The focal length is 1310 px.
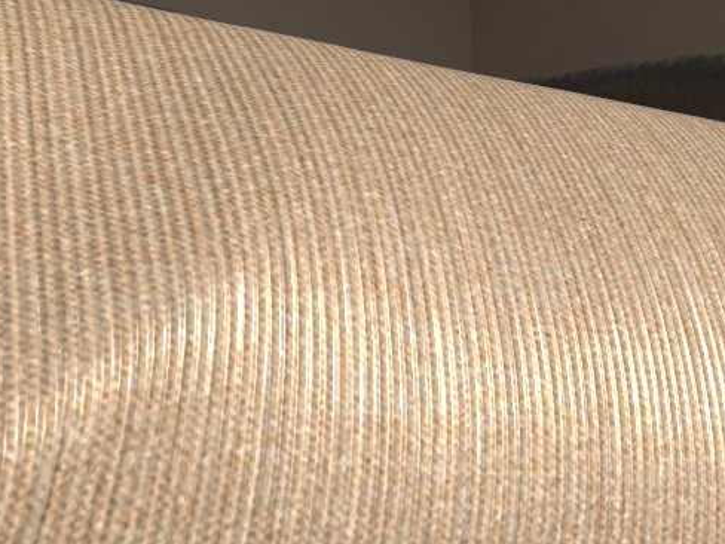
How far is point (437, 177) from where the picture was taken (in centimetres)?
31

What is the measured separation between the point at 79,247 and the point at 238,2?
4.04m

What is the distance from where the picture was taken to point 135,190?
0.86ft

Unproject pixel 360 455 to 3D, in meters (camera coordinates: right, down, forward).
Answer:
(0.00, 0.04, 0.26)

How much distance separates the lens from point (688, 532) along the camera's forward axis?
30 centimetres

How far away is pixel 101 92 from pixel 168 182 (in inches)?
1.3

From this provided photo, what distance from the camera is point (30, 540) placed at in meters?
0.22

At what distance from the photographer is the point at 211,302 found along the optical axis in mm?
247

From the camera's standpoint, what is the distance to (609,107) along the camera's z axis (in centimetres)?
40

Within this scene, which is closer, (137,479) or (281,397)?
(137,479)

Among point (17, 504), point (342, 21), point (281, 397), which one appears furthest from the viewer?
point (342, 21)

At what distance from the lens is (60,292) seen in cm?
24

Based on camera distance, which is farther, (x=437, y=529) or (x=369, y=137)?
(x=369, y=137)

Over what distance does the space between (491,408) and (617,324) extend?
0.05 metres

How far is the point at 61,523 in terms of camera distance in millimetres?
221

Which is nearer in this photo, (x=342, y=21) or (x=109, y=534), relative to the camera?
(x=109, y=534)

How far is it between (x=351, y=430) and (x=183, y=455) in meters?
0.04

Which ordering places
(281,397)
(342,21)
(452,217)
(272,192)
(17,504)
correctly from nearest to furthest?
(17,504) → (281,397) → (272,192) → (452,217) → (342,21)

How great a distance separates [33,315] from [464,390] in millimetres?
94

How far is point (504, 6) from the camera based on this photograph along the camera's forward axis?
4494 mm

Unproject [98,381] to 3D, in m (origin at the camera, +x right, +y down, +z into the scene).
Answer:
(-0.05, 0.02, 0.23)

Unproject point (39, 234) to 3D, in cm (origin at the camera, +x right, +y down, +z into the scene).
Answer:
(-6, -1, 24)

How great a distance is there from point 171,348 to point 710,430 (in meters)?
0.14
